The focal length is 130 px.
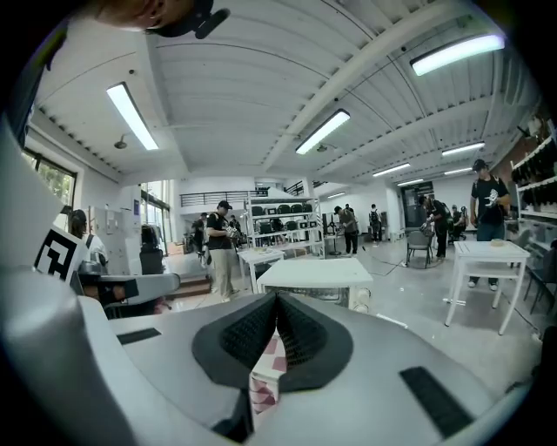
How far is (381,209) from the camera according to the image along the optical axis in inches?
177.45

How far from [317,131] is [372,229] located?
470.5 cm

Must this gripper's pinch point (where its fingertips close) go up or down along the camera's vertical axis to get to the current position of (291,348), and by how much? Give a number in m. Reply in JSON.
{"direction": "down", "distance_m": 0.039}

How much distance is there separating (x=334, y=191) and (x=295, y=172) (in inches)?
73.94

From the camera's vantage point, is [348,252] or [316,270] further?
[348,252]

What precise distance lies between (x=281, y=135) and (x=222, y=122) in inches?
43.97

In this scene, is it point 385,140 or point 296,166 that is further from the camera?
point 296,166

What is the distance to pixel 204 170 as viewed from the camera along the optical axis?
9.064 ft

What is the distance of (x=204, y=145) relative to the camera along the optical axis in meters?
2.104

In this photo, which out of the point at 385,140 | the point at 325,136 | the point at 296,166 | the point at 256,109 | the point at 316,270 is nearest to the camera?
the point at 316,270

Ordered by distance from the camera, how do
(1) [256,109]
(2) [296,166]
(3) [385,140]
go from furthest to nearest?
(2) [296,166], (3) [385,140], (1) [256,109]

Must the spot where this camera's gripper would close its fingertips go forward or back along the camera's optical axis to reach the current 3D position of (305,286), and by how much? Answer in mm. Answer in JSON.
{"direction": "forward", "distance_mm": 319}

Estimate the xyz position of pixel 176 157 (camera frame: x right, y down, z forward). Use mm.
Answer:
(-1929, -1297, 1913)

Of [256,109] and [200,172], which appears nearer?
[256,109]

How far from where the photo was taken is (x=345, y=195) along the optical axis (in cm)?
485.3

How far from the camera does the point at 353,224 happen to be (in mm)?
3490

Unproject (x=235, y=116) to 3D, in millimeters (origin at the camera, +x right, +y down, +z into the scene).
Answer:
(-660, -1667, 1583)

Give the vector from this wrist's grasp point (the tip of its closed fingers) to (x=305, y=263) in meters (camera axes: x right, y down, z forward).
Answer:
(0.139, 0.130, 0.514)

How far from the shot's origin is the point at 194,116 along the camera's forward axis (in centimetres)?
135.8

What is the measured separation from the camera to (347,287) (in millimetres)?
389

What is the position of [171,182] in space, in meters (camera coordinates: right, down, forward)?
(-4.098, -1.677, 4.046)

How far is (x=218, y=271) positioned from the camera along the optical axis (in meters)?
1.882

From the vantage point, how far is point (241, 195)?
14.810 feet

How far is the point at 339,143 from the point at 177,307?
4551 mm

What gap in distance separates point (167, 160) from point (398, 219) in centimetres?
766.2

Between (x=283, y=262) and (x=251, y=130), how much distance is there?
92.03 inches

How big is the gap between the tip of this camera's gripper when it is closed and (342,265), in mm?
520
